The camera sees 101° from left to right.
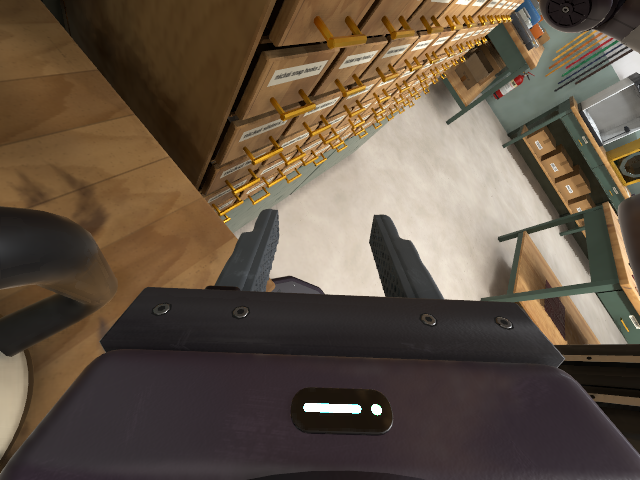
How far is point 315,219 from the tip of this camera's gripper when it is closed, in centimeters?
137.5

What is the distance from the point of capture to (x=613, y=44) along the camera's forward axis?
3.38 metres

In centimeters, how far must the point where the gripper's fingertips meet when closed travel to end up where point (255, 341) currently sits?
10.8

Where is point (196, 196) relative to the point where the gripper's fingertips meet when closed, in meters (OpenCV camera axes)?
(-0.138, -0.039, 0.125)

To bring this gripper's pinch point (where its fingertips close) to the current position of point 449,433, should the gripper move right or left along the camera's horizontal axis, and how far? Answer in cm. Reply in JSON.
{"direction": "right", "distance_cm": 2.0}

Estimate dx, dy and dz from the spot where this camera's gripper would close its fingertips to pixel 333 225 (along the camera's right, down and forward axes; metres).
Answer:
(0.079, -0.079, 1.435)

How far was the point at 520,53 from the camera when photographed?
248.9cm

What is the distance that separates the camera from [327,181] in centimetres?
169.2

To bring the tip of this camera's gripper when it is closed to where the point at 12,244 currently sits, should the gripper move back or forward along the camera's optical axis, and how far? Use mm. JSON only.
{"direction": "back", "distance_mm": 94}

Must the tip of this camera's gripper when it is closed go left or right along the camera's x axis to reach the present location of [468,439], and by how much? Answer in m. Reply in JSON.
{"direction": "right", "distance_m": 0.023}

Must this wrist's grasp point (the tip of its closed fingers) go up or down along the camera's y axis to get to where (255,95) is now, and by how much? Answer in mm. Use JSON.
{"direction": "up", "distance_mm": 148}

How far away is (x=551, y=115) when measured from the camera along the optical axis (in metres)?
4.12

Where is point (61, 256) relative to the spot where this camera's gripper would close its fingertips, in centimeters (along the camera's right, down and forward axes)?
(-8.4, 1.4, -8.2)

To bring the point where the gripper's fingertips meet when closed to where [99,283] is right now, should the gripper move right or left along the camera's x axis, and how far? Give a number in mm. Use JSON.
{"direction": "left", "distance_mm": 105}

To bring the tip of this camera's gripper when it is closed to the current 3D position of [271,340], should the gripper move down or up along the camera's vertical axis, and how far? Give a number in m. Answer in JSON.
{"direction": "down", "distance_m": 0.033}

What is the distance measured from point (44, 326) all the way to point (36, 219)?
13.0 cm

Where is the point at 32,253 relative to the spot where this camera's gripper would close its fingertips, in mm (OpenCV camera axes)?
(-83, 12, -90)

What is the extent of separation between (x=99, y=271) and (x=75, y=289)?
0.01 metres

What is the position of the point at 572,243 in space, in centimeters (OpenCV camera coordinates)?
(442.8, 6.1, 462.8)
